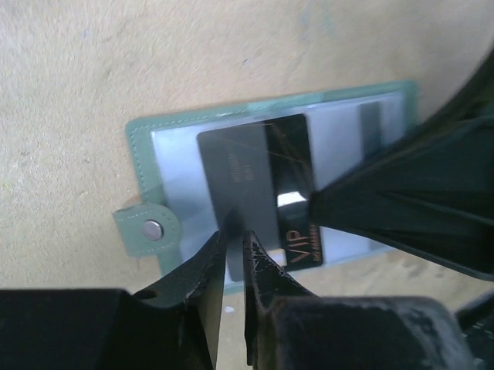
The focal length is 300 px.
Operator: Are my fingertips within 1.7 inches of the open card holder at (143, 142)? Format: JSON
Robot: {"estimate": false}
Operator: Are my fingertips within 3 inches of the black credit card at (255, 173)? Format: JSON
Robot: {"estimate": true}
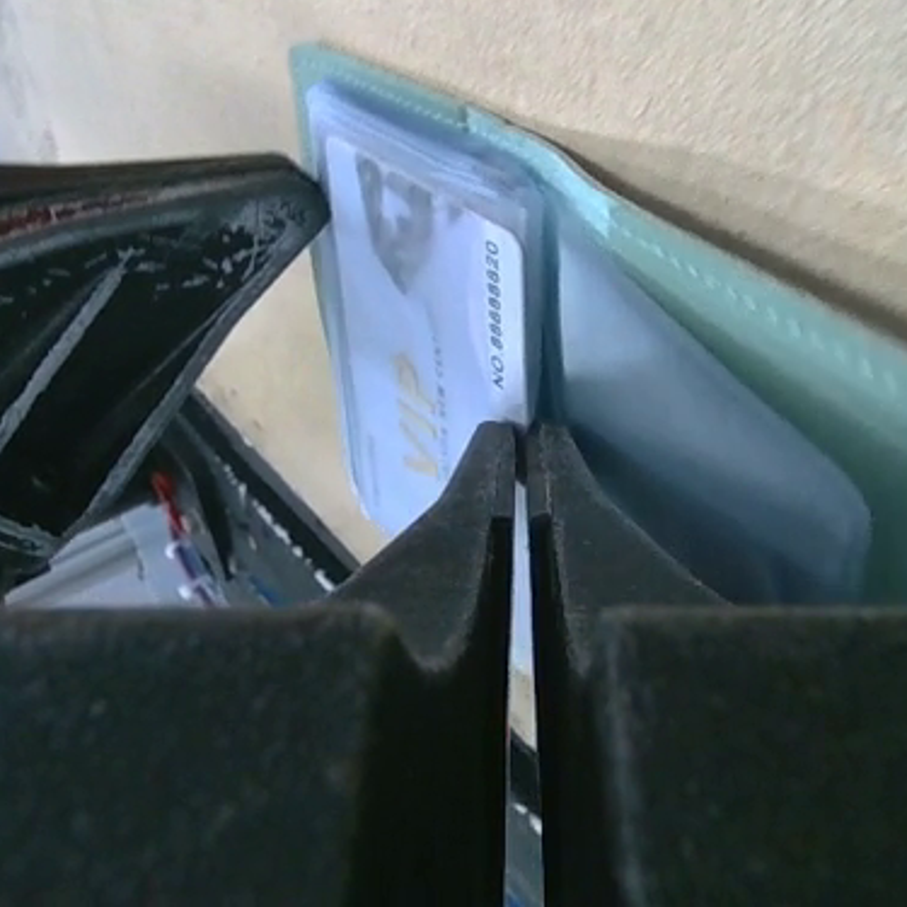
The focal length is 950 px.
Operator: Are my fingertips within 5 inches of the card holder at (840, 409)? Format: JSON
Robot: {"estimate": true}
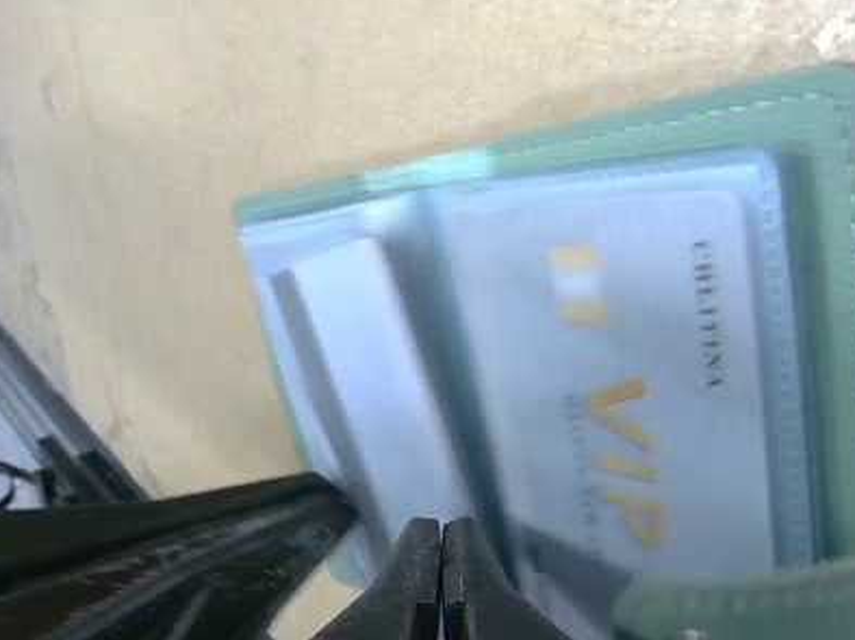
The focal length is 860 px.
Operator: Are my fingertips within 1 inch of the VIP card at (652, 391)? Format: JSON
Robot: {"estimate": false}
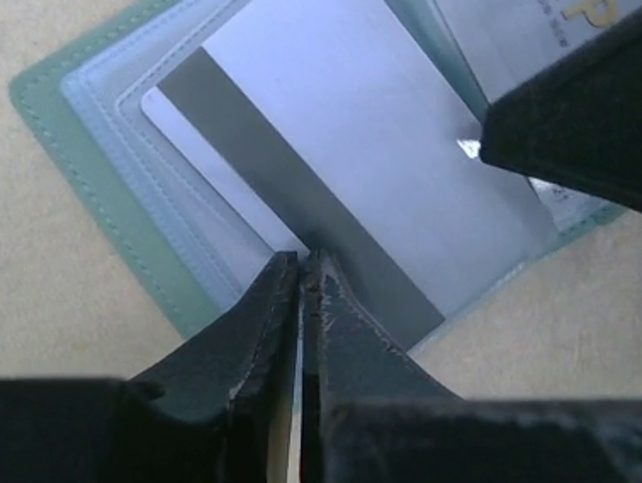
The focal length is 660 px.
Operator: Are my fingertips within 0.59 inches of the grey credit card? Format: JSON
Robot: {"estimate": false}
